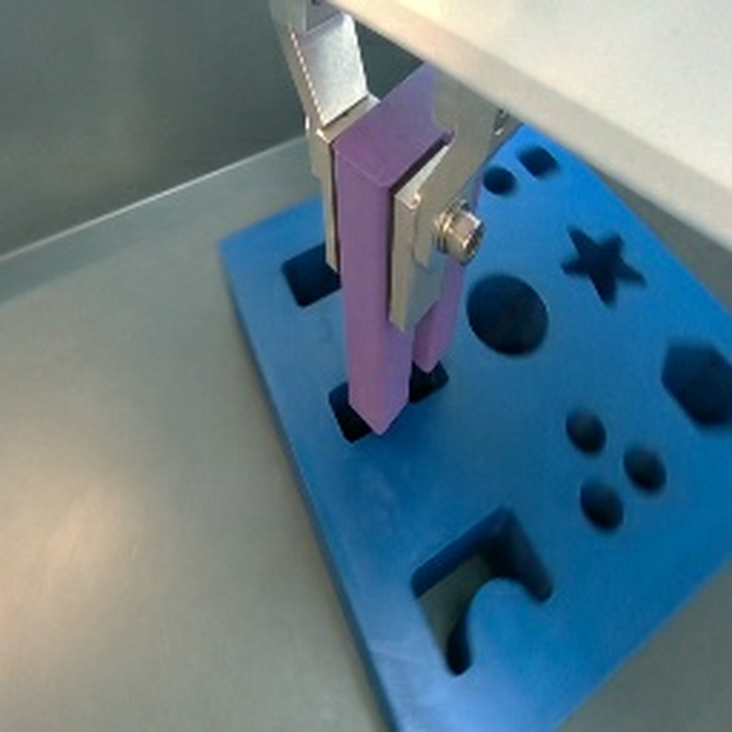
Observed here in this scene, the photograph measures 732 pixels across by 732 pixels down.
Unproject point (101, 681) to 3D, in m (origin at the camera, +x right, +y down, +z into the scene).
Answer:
(-0.118, 0.109, 0.203)

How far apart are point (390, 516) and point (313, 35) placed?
136 mm

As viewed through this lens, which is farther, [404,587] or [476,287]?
[476,287]

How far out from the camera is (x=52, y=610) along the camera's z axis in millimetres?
216

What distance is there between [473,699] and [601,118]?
0.151m

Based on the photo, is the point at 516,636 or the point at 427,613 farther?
the point at 427,613

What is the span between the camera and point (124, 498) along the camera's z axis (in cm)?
24.1

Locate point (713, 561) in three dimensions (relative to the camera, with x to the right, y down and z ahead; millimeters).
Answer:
(146, 60, 181)

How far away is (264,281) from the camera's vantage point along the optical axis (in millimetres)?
243

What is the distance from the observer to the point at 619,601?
174 mm

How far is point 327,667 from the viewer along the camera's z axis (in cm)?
20.7

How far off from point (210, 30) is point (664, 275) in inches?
12.37

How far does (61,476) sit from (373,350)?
0.198 metres

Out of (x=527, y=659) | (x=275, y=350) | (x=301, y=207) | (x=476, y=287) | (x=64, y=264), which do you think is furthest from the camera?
(x=64, y=264)

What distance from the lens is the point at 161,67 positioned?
0.306m

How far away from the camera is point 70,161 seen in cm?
31.0

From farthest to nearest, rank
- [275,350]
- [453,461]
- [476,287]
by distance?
[476,287] > [275,350] > [453,461]

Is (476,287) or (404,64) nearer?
(476,287)

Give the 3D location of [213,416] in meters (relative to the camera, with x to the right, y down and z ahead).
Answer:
(-0.086, 0.022, 0.264)

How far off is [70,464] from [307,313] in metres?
0.150

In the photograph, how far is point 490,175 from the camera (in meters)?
0.293

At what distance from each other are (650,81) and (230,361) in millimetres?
253

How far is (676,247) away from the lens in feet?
1.065
